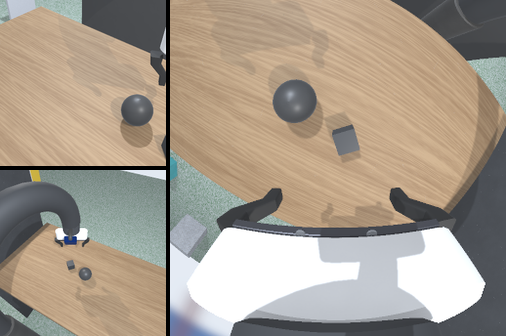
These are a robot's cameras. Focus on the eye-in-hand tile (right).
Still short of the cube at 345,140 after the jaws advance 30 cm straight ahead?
no
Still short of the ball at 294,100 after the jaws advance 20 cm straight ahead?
no
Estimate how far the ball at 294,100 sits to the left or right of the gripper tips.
0.054 m to the left, roughly.
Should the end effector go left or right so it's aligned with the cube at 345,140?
right
